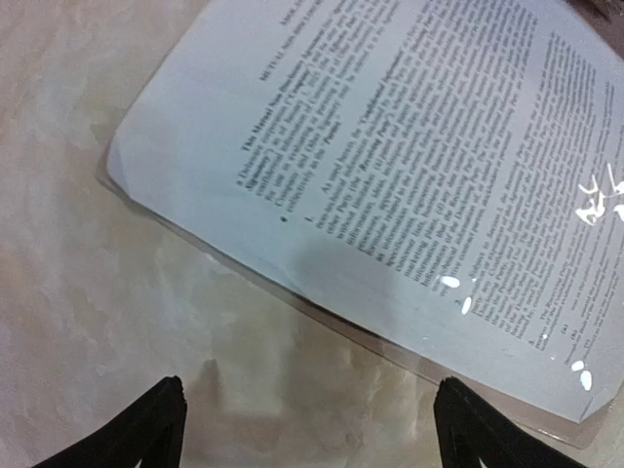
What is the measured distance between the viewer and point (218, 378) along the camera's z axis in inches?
4.81

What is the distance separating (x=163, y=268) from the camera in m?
0.12

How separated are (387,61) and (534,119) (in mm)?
76

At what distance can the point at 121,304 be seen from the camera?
12.3cm

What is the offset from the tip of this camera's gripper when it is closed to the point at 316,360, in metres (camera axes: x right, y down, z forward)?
(0.002, -0.001, 0.031)

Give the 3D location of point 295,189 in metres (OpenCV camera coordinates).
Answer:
(-0.005, -0.015, 0.126)

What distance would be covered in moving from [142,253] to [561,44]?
239mm

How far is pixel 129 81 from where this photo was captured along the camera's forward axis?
0.13 m

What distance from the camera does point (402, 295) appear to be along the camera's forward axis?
0.12 metres

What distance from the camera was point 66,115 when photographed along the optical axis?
0.415ft

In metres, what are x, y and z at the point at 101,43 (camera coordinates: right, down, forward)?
(-0.106, -0.094, 0.128)

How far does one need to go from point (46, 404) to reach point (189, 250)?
0.12 m

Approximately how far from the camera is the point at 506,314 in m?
0.12

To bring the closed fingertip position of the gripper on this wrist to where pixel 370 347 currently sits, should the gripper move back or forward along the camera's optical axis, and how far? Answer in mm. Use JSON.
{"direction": "forward", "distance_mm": 31}

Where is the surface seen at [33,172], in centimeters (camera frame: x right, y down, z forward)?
(-13.8, -2.8, 12.5)

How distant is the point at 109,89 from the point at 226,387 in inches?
5.64

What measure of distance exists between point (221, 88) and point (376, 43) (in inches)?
2.74

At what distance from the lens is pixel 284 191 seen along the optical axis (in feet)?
0.41

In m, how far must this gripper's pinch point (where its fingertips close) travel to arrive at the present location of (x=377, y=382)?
0.04

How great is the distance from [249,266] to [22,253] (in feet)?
0.40

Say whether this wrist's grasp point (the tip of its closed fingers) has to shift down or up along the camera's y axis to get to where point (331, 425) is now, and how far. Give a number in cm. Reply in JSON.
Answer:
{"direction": "down", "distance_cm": 3.0}

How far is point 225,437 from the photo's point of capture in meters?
0.12
